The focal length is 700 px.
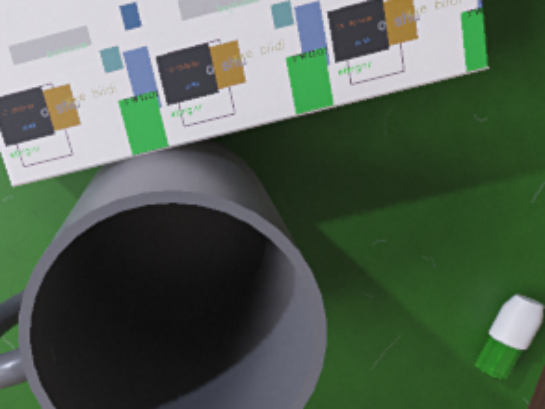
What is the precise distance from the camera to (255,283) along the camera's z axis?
10.94 inches

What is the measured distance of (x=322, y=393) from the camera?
30.5 cm

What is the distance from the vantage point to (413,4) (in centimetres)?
22.6

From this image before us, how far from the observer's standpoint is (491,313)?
12.03 inches

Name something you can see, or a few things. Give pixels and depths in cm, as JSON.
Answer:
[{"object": "mug", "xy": [162, 316], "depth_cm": 28.4}, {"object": "box", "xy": [220, 2], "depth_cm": 21.8}, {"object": "plug", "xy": [510, 335], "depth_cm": 29.4}]

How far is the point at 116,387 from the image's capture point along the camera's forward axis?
0.701ft

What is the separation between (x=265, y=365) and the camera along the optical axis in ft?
0.709

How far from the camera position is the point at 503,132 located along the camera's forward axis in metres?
0.289
